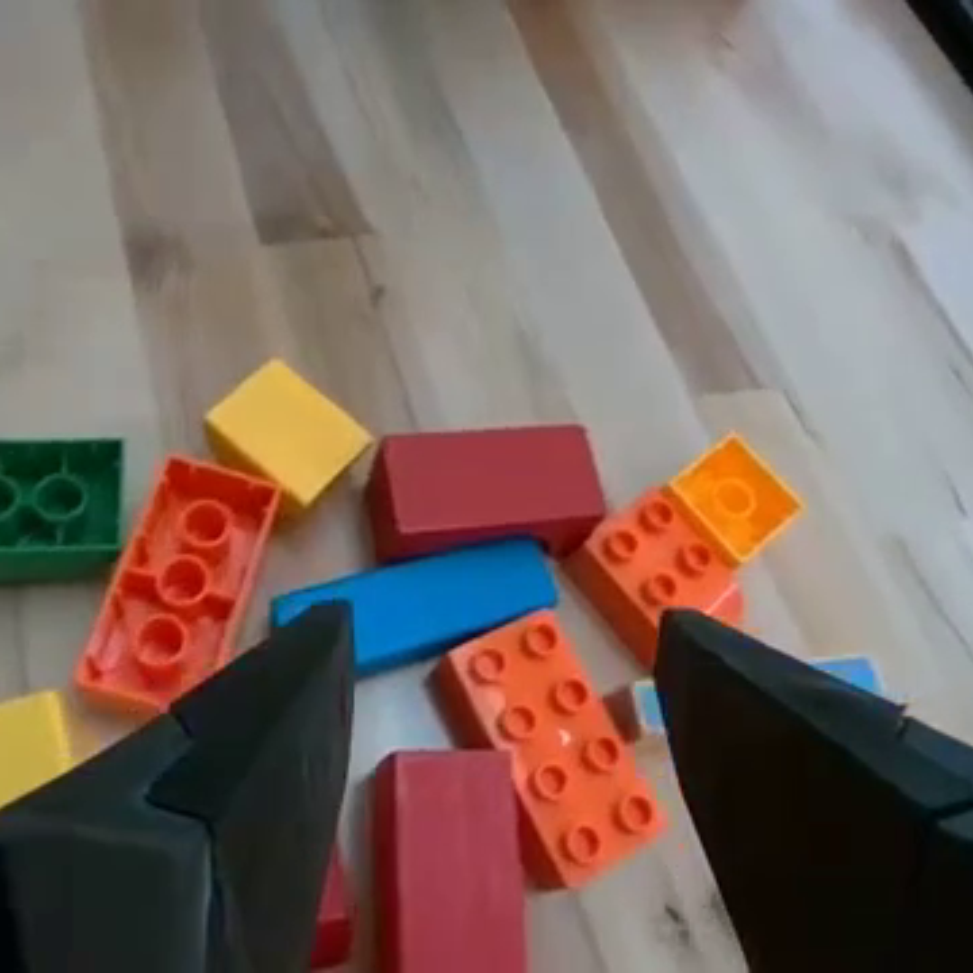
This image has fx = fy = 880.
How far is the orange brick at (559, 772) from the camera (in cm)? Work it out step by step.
Actual size ≈ 6.2 cm
Edges: (487, 636), (608, 865)
Size in pixels = √((608 - 487)² + (865 - 636)²) = 259 px
Distance = focal length × actual size / size in pixels = 880 × 6.2 / 259 = 21.1 cm
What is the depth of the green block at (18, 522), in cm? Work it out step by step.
Actual size ≈ 3.6 cm
Edges: (18, 441), (18, 582)
Size in pixels = 582 - 441 = 141 px
Distance = focal length × actual size / size in pixels = 880 × 3.6 / 141 = 22.5 cm
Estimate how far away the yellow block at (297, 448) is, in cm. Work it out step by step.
Actual size ≈ 3.7 cm
Edges: (232, 392), (333, 479)
Size in pixels = √((333 - 232)² + (479 - 392)²) = 133 px
Distance = focal length × actual size / size in pixels = 880 × 3.7 / 133 = 24.5 cm
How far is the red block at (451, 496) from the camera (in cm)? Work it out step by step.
Actual size ≈ 6.4 cm
Edges: (369, 501), (598, 488)
Size in pixels = √((598 - 369)² + (501 - 488)²) = 229 px
Distance = focal length × actual size / size in pixels = 880 × 6.4 / 229 = 24.6 cm
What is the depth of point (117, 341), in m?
0.267
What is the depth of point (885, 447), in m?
0.312
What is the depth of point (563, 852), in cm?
20.8
